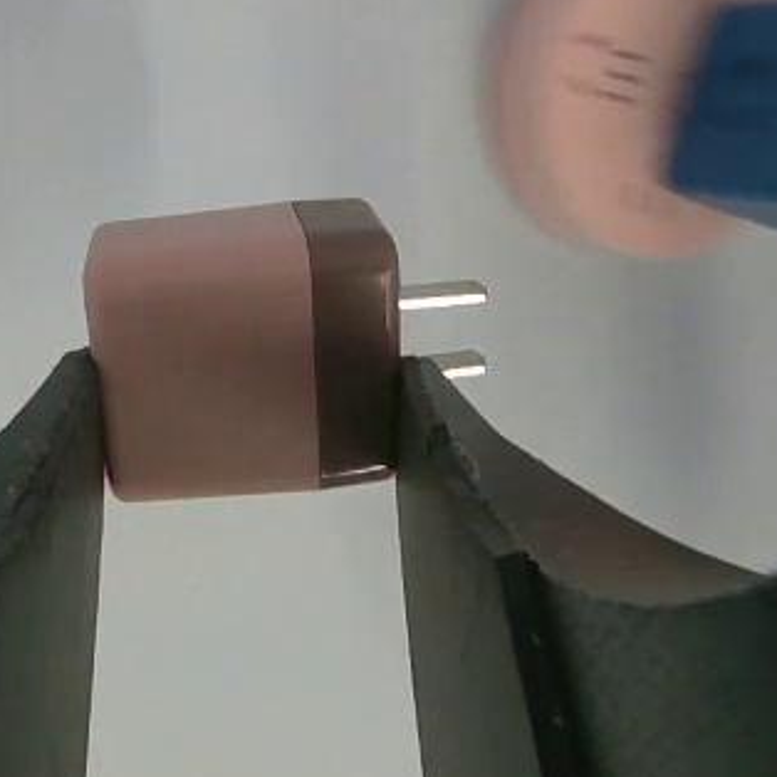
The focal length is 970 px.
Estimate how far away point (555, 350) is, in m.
0.327
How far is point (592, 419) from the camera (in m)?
0.339
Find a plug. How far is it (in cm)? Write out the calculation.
Location: (243, 325)
Edges: (275, 203), (307, 489)
Span in pixels = sqrt((307 - 275)^2 + (489 - 203)^2) = 288 px
Actual span: about 4.2 cm
Distance = focal length * actual span / span in pixels = 970 * 4.2 / 288 = 14.1 cm
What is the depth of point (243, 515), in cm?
29.5
